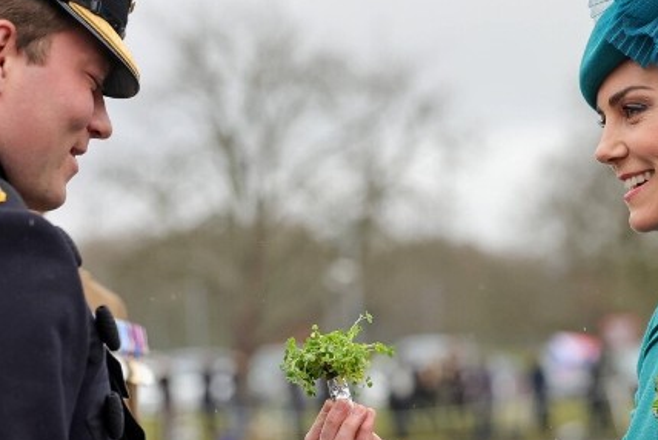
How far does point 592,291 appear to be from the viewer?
3871 centimetres

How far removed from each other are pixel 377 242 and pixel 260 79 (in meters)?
4.25

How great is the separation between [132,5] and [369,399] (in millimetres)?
32288

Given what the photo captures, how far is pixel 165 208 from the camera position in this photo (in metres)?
36.0

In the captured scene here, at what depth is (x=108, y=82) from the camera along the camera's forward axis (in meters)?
2.90

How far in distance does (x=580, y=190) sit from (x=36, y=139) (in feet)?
121

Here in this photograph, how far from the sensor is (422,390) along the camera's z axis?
112 feet

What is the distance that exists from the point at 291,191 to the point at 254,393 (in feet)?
23.6

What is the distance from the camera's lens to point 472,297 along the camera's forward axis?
4465cm

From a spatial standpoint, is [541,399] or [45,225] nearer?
[45,225]

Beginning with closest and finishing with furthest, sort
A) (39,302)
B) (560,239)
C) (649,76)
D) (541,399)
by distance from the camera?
(39,302) → (649,76) → (541,399) → (560,239)

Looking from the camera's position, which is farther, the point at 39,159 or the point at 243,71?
the point at 243,71

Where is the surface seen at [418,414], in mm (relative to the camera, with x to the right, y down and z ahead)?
(1726, 3732, 35864)

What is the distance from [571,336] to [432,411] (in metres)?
9.86

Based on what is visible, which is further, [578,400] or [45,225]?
[578,400]

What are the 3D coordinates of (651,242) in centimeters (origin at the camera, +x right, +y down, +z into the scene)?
(622, 43, 3614)

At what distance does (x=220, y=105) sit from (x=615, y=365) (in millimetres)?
9803

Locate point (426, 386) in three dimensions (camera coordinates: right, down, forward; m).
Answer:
(1.80, 3.07, 34.41)

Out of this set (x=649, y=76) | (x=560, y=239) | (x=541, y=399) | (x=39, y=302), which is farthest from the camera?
(x=560, y=239)

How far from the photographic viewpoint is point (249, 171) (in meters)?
36.1

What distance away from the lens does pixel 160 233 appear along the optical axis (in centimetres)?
3598

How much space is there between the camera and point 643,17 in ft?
10.2

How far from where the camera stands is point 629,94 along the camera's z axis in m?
3.13
